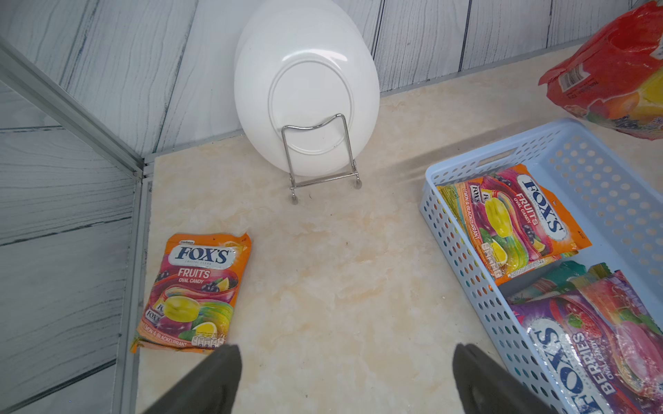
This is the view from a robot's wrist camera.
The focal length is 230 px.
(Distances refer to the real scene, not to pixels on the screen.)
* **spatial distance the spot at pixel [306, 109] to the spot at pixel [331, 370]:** 0.32 m.
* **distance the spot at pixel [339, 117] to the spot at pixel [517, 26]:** 0.47 m.
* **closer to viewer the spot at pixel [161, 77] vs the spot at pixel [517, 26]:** The spot at pixel [161, 77].
